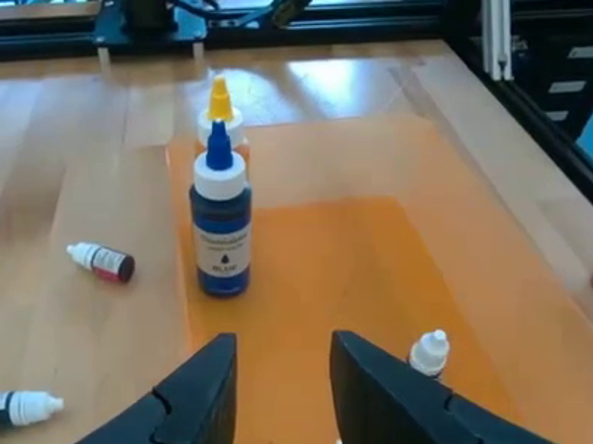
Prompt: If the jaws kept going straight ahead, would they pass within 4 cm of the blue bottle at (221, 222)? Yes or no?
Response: Yes

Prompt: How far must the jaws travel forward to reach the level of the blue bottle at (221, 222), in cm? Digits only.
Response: 16.0

